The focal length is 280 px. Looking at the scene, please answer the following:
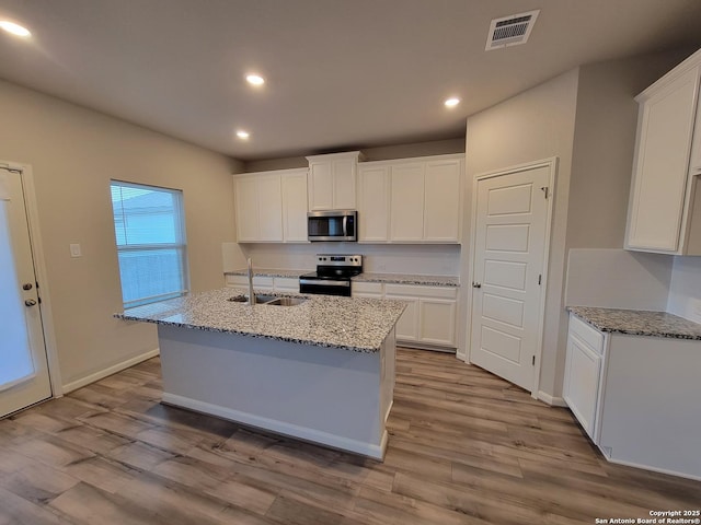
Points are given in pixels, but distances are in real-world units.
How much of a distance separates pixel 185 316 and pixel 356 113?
2448mm

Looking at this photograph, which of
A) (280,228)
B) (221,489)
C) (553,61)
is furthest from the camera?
(280,228)

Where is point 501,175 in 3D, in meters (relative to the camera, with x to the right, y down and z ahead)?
(1.44, -0.83, 2.71)

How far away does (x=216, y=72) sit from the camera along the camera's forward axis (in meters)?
2.13

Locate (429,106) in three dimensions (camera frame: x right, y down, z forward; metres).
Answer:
(0.77, -1.52, 2.77)

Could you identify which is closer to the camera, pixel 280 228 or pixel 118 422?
pixel 118 422

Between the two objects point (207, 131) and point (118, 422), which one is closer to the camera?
point (118, 422)

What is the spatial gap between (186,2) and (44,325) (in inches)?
112

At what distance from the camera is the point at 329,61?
6.60 feet

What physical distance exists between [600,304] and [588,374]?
606 millimetres

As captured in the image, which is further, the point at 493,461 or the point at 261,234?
the point at 261,234

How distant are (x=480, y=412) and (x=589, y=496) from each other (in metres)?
0.80

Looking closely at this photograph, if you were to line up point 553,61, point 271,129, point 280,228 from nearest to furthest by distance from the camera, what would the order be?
1. point 553,61
2. point 271,129
3. point 280,228

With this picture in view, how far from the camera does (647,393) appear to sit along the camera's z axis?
5.65 ft

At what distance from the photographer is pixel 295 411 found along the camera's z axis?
204cm

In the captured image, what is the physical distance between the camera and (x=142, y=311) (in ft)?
7.38

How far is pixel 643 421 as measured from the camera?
174 cm

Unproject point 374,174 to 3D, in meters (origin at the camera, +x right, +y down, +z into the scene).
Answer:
(0.32, -1.18, 3.81)

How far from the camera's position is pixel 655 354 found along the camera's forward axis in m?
1.70

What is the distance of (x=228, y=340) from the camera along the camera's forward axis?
2.15 metres

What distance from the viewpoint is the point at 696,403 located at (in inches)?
64.4

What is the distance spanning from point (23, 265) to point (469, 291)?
4.11 metres

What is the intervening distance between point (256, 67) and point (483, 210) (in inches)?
94.2
